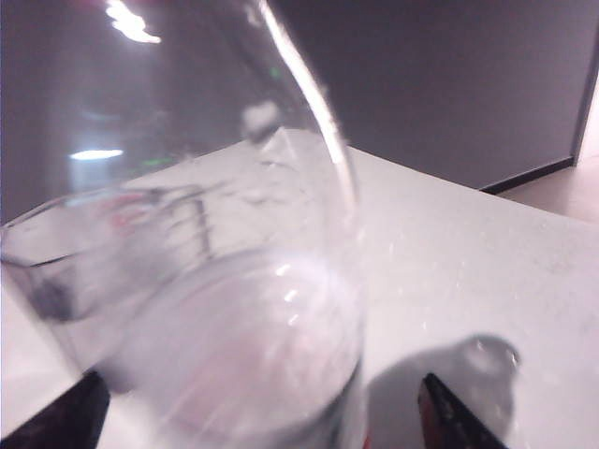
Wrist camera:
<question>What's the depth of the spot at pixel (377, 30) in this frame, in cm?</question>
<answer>Around 140.2 centimeters</answer>
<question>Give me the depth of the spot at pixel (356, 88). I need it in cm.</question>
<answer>Around 146.1 centimeters</answer>
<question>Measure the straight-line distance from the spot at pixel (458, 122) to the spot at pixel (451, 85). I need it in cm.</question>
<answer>Around 17.2 centimeters</answer>
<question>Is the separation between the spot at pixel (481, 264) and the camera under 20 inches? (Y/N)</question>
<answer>Y</answer>
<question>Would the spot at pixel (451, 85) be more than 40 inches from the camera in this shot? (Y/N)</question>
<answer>Y</answer>
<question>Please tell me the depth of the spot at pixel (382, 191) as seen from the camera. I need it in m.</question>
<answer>Around 0.455 meters</answer>
